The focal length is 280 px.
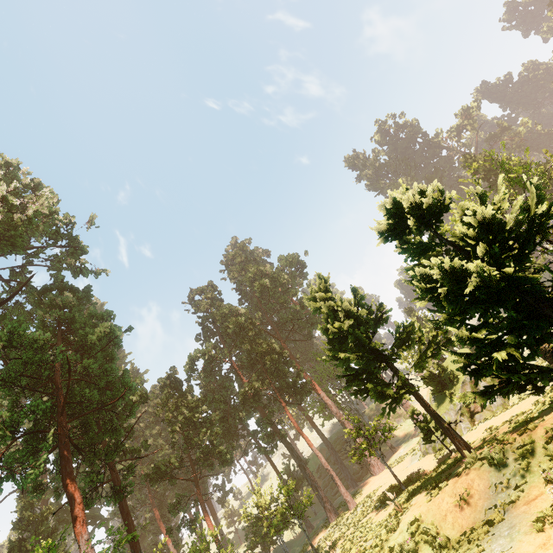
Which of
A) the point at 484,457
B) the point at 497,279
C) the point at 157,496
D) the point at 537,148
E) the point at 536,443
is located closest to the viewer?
the point at 497,279

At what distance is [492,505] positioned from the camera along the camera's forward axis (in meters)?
7.97

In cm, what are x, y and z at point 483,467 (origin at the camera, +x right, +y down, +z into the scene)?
(680, 629, 909)

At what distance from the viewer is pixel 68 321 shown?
2420 cm

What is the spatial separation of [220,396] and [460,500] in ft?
95.8

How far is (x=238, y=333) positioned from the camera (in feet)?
128

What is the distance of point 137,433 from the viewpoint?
4738cm

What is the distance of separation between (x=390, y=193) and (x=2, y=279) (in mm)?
36259

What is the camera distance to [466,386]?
75.6ft

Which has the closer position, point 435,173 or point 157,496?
point 157,496

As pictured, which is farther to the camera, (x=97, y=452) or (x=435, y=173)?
(x=435, y=173)

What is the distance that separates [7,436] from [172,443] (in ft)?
63.2

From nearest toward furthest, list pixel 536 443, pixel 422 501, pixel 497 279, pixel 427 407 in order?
pixel 497 279, pixel 536 443, pixel 422 501, pixel 427 407

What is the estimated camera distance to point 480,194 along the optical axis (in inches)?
178

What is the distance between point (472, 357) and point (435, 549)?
8.22 meters

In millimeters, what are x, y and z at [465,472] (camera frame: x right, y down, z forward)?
(6556, 6796, 9602)

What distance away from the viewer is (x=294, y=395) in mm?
36000

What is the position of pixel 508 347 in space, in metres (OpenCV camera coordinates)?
(3.15, 0.97, 3.76)

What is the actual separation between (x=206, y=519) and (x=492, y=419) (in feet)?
84.0

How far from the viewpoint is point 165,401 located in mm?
33156

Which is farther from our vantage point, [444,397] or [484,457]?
[444,397]

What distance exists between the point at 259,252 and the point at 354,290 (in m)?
54.2

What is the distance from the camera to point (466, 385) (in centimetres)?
2308
